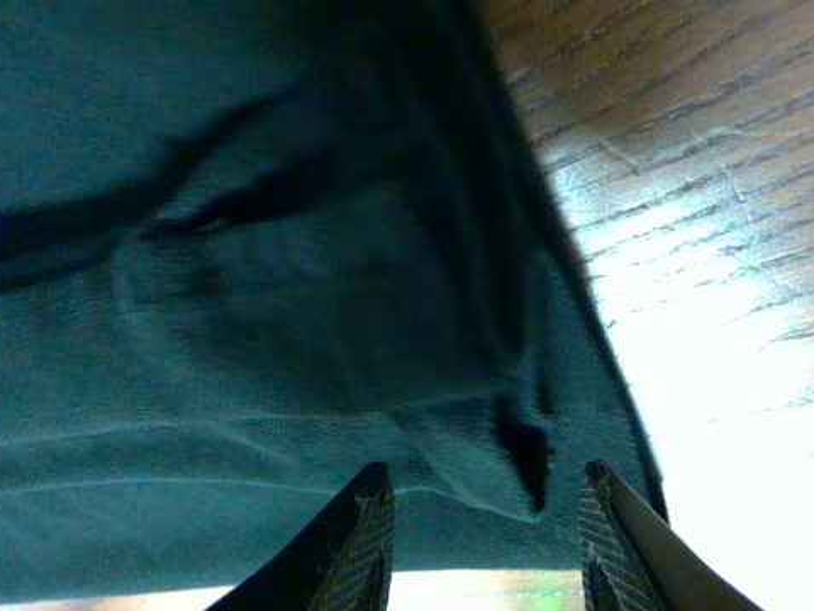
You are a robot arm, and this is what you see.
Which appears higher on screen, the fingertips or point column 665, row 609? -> In the camera image, the fingertips appear higher than point column 665, row 609.
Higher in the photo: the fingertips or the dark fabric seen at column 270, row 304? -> In the photo, the dark fabric seen at column 270, row 304 appears higher than the fingertips.
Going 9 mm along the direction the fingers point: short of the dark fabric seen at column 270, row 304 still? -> yes
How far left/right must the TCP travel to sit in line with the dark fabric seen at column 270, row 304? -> That's 0.039 m left.
